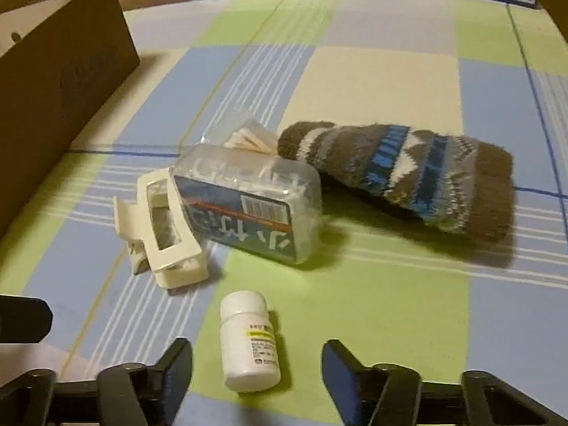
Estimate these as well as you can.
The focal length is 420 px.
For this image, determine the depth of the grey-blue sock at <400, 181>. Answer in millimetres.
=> About 214 mm
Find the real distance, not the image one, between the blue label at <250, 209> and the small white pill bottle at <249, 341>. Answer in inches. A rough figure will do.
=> About 3 in
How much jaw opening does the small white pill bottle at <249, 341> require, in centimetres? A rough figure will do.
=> About 3 cm
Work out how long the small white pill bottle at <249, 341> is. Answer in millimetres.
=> About 53 mm
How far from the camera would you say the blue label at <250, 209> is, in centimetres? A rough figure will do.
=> About 23 cm
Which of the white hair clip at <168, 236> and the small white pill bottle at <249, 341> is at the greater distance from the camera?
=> The white hair clip
